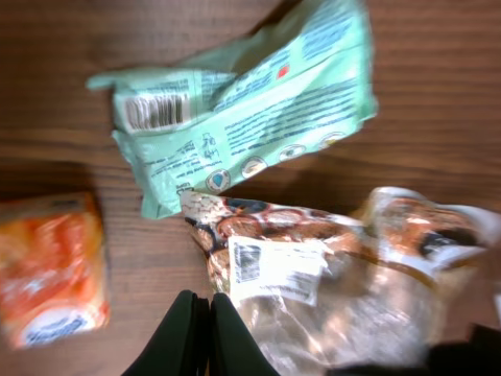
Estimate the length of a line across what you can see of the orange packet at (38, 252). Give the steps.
Physical span ≈ 7.5 cm
Opposite edges: (30, 199), (53, 340)
Span in pixels = √((53 - 30)² + (340 - 199)²) = 143 px
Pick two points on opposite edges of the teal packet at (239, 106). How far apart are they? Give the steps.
Physical span ≈ 12.0 cm
Opposite edges: (120, 150), (371, 59)
Span in pixels = √((371 - 120)² + (150 - 59)²) = 267 px
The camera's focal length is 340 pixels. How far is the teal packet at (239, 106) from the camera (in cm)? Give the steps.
Distance from the camera = focal length × physical span / span in pixels = 340 × 12.0 / 267 = 15.3 cm
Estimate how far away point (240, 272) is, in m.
0.178
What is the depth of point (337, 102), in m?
0.149
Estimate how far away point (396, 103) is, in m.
0.197
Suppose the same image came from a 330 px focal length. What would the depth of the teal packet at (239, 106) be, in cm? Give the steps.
Distance from the camera = focal length × physical span / span in pixels = 330 × 12.0 / 267 = 14.8 cm
